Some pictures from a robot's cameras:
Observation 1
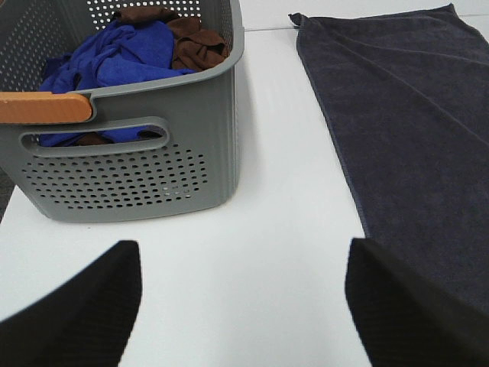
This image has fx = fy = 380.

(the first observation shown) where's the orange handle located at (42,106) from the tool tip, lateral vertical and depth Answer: Left by 13.5 cm, up by 1.8 cm and forward by 16.0 cm
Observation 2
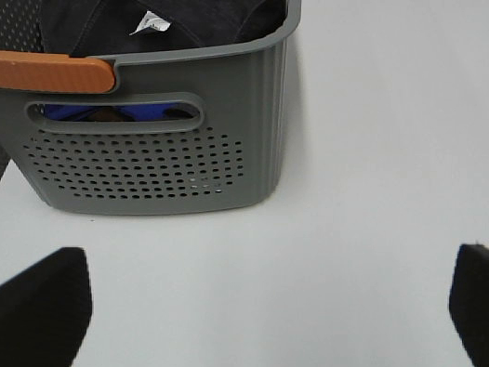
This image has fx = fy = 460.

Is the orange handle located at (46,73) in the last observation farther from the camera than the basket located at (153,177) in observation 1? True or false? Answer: False
